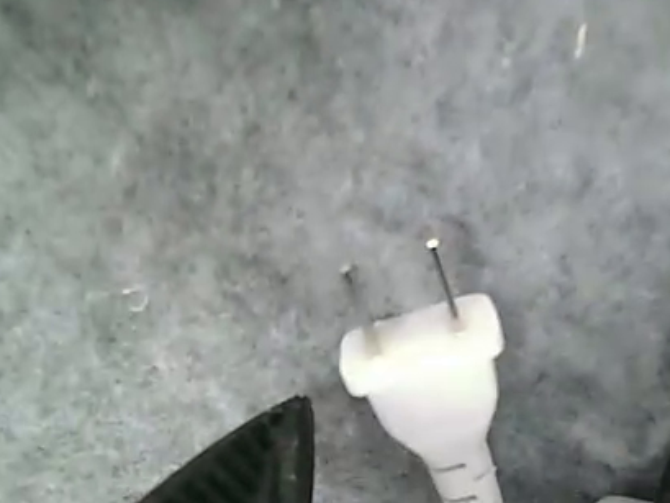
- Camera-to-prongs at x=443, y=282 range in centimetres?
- 11.2 centimetres
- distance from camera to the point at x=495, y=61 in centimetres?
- 10.1 centimetres
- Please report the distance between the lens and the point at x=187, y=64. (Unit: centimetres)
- 10.4 centimetres
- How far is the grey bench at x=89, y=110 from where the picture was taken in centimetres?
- 10.6 centimetres
